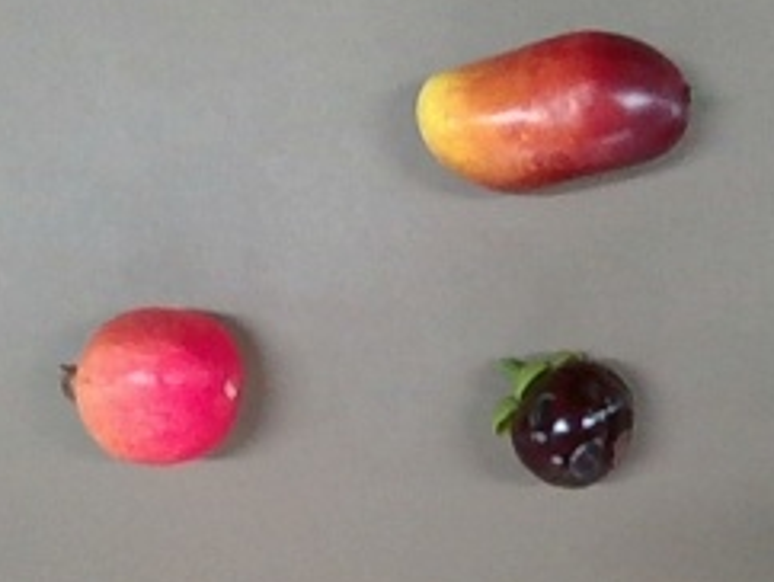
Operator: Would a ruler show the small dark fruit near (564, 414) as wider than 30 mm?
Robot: yes
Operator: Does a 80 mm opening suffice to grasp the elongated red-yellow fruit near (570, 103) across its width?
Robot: yes
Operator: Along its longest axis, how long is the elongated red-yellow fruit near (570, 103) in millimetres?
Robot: roughly 118 mm
